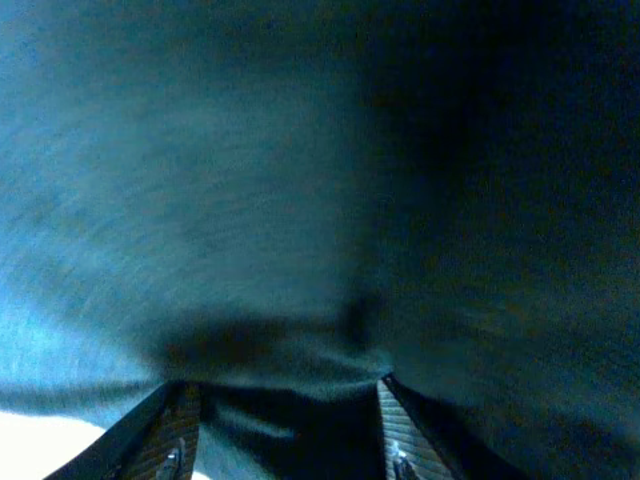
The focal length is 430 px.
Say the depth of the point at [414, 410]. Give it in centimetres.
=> Roughly 7.5 centimetres from the viewpoint.
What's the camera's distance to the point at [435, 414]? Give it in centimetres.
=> 7.3 centimetres.
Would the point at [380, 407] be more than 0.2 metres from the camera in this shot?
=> no
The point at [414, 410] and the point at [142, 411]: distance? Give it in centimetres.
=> roughly 4.6 centimetres
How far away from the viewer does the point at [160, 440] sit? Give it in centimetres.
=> 6.9 centimetres or so.
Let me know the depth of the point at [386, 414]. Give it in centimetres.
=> I'd estimate 9.1 centimetres.
